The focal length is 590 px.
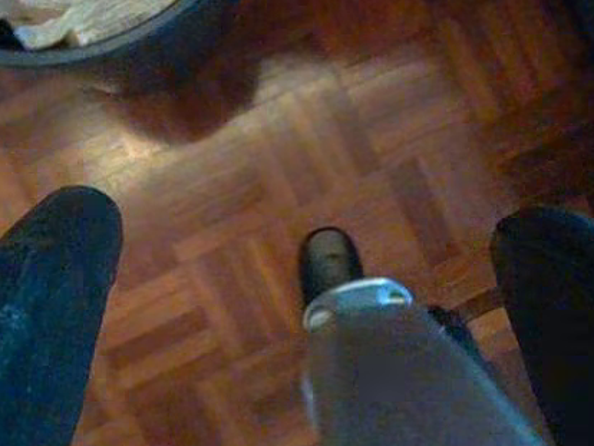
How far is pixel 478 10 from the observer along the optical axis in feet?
2.055

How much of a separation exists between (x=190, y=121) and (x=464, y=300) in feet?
1.168

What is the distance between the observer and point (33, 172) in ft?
1.970

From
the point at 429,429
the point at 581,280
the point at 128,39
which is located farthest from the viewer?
the point at 128,39

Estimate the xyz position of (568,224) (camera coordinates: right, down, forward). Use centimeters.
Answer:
(4.0, 0.0, 8.7)

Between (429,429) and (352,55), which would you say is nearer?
(429,429)

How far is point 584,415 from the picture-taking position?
0.257ft

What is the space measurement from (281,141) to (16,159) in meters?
0.284

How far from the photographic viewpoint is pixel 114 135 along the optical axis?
23.88 inches

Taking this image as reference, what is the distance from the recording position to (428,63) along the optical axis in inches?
24.66

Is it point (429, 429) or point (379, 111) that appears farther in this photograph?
point (379, 111)

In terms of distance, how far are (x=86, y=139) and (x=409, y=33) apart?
0.367 metres

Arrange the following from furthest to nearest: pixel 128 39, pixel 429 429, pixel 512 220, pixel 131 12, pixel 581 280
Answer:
1. pixel 131 12
2. pixel 128 39
3. pixel 429 429
4. pixel 512 220
5. pixel 581 280

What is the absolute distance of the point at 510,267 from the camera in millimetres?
98

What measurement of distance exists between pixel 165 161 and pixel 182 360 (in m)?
0.217

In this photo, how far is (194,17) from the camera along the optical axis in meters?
0.355

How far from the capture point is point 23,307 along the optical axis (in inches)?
2.48

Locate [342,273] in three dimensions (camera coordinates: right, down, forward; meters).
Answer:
(0.045, 0.051, 0.590)

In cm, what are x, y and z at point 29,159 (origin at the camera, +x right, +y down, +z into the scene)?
(-28.6, -6.7, 59.9)

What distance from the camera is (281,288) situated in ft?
2.066

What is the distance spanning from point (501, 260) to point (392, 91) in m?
0.550

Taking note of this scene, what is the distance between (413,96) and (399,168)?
0.262ft

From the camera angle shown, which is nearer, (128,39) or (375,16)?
(128,39)
